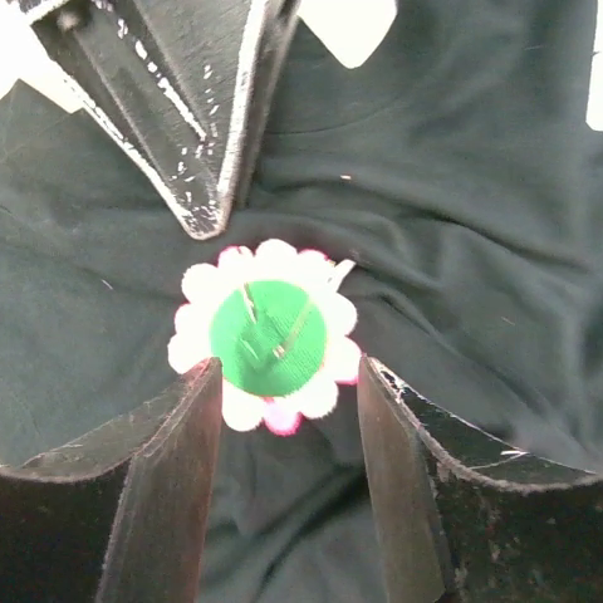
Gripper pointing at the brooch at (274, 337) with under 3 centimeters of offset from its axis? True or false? true
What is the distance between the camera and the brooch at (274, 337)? 17 centimeters
